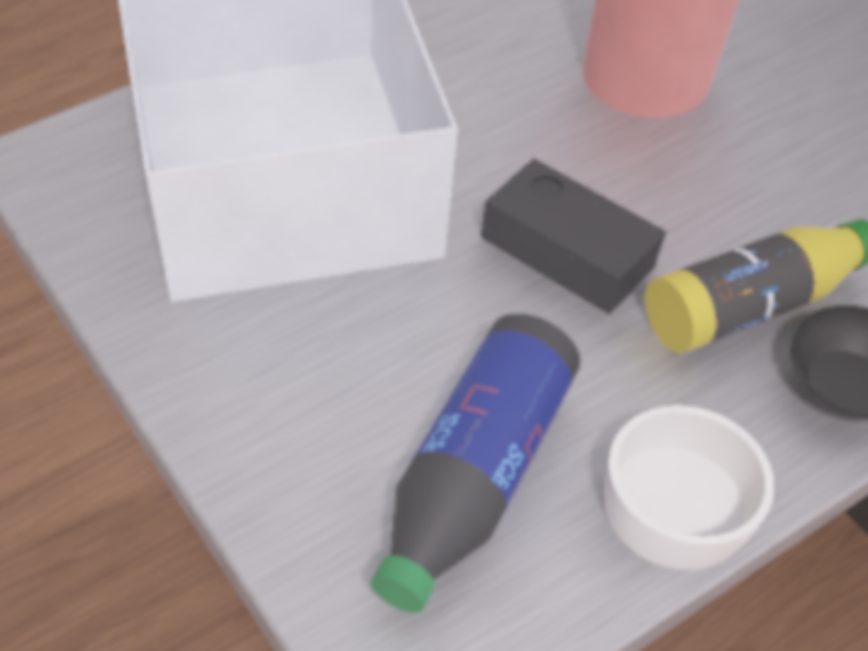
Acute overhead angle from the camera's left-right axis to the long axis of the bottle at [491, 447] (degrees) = 64
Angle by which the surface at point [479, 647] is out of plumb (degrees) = 90
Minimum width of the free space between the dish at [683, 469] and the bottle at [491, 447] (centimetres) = 3.5
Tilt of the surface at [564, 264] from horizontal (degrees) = 89
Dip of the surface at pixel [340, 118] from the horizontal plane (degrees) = 0
